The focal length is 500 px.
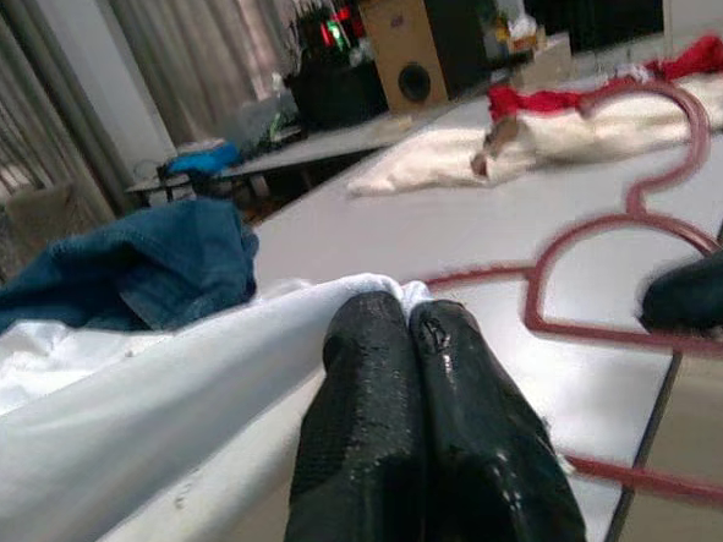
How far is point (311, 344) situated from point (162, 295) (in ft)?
1.034

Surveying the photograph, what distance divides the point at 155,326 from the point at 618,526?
0.315 m

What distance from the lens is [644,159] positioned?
1.957ft

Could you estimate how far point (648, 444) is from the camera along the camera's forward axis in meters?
0.251

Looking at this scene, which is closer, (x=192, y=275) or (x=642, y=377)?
(x=642, y=377)

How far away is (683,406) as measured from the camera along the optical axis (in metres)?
0.268

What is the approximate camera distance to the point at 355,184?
85.7 cm

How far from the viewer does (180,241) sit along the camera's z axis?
0.388 meters

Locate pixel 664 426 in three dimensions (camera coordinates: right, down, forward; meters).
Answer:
(0.161, 0.082, 0.259)

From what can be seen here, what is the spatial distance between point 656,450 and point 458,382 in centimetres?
24.0

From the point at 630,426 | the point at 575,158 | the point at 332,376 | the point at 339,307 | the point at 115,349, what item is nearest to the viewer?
the point at 332,376

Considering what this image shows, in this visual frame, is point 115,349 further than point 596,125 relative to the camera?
No

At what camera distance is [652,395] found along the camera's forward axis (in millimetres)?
278

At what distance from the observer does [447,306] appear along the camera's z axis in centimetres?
8.6

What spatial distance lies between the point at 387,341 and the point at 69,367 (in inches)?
12.51

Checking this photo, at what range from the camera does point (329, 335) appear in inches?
3.38

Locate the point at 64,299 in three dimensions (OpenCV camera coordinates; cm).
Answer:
(-24.0, 2.3, 39.9)

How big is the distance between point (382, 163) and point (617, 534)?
2.468 feet

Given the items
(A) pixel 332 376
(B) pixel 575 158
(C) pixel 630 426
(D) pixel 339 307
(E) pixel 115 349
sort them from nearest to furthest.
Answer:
(A) pixel 332 376 → (D) pixel 339 307 → (C) pixel 630 426 → (E) pixel 115 349 → (B) pixel 575 158

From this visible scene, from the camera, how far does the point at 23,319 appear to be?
388mm

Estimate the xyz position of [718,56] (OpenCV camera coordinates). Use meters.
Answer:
(0.538, -0.323, 0.745)

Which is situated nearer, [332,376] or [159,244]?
[332,376]
